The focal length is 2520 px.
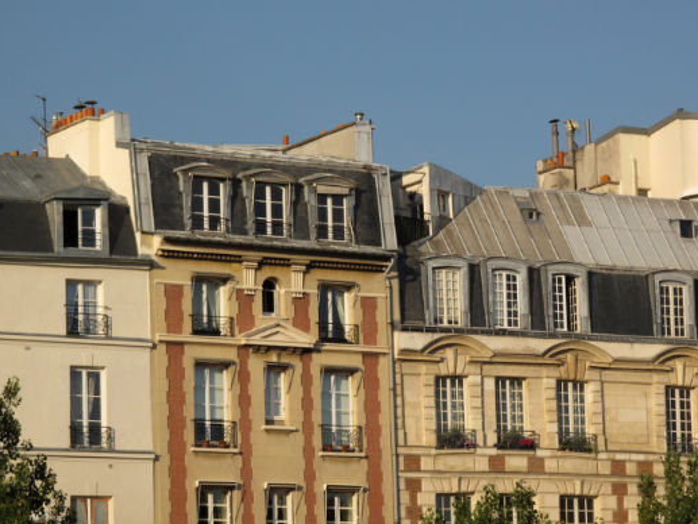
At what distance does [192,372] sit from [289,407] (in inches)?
116

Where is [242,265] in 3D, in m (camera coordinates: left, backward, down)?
(2.84, -67.19, 0.09)

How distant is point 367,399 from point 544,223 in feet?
30.5

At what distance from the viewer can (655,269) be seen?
2898 inches

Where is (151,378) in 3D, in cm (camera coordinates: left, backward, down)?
(510, -6533, 302)

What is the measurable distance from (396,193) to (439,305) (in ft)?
16.6

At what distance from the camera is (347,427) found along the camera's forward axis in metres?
67.8

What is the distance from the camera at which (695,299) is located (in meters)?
73.5

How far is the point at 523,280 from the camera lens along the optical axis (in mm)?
71364

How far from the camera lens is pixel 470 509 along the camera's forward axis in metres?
66.6

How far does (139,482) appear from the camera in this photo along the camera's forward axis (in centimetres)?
6439

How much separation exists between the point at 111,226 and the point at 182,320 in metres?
3.10

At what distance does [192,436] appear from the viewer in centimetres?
6545

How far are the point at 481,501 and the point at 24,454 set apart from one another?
40.2ft

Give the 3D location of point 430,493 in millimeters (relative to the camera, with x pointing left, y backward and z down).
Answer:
(-2194, -68314, 6271)

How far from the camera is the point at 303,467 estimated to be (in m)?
66.8

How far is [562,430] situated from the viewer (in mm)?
70803

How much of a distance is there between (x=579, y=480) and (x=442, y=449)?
4255mm
